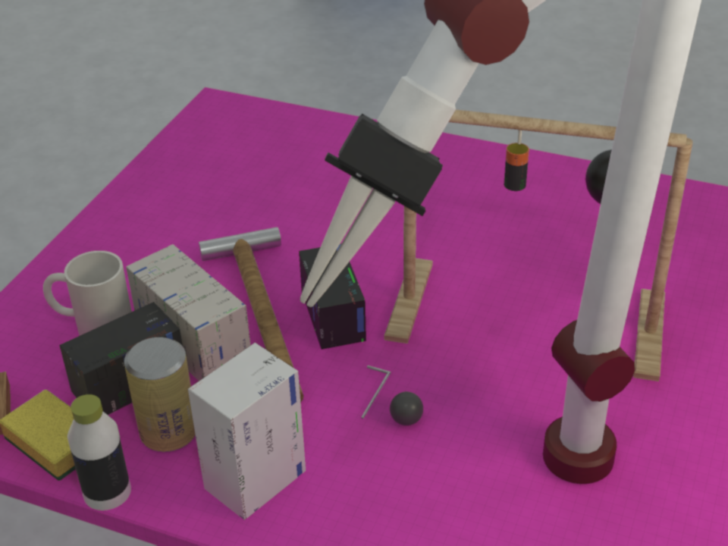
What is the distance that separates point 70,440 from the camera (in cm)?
116.4

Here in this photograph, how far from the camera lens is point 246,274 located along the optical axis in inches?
58.51

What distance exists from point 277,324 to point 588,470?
42.9cm

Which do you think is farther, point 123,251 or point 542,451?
point 123,251

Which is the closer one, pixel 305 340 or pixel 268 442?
pixel 268 442

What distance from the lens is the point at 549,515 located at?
1197mm

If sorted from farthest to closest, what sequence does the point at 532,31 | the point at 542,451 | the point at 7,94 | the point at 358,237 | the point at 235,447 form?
the point at 532,31 → the point at 7,94 → the point at 542,451 → the point at 235,447 → the point at 358,237

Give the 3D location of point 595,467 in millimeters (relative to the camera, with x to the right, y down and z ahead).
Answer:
(248, 208, 1209)

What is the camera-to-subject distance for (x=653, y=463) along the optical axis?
125.0 cm

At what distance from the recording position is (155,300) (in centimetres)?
136.2

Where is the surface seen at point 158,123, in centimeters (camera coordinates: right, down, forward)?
(-63.3, -45.8, 347.3)

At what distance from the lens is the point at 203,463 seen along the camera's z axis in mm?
1202

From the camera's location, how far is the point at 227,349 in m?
1.348

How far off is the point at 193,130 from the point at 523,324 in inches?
26.64

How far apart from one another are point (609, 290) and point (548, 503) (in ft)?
0.877

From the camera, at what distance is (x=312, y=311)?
4.649 feet

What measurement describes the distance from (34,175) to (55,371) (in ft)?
6.590
